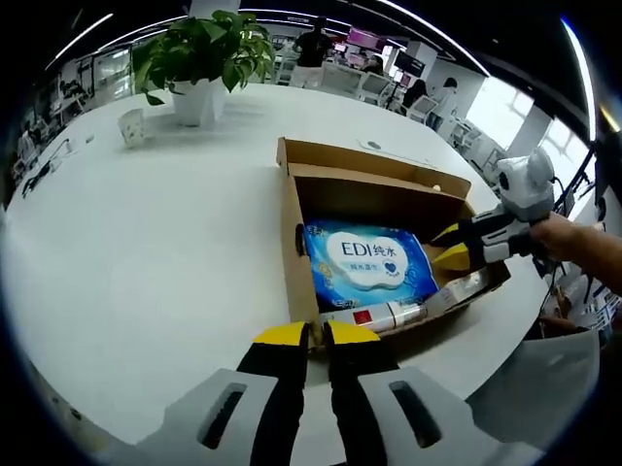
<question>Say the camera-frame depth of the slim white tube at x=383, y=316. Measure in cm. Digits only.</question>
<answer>16.8</answer>
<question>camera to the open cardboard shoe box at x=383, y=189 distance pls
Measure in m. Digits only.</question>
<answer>0.232</answer>
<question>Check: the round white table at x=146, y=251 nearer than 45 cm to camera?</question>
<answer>yes</answer>
